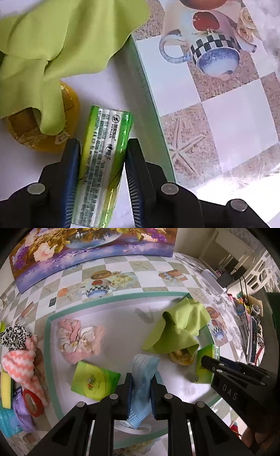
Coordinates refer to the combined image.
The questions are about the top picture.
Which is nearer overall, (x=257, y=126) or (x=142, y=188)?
(x=142, y=188)

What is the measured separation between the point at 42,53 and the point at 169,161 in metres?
0.11

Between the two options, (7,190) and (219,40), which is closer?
(7,190)

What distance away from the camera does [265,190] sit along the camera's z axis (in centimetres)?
18.6

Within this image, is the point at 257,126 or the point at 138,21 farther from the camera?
the point at 257,126

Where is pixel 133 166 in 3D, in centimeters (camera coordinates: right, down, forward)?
(-0.3, 2.4, 10.4)

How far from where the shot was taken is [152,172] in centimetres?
10.1

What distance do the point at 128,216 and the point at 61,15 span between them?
15.3cm

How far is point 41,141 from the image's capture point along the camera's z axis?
0.14 meters

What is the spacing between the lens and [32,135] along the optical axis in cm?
13.8

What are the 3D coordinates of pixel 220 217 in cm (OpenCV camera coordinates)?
(3.1, 3.9, 7.7)

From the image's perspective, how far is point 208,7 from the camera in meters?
0.19

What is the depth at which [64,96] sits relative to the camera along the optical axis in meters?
0.14

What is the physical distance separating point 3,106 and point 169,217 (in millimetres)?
108

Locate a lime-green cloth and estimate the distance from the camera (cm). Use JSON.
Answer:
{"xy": [54, 30], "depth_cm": 13.9}

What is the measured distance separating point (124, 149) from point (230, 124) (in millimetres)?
110

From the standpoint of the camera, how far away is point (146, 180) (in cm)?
9.2

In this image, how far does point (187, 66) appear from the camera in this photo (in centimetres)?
18.2

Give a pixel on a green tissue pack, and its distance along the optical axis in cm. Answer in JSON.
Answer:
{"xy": [101, 176], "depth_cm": 11.0}
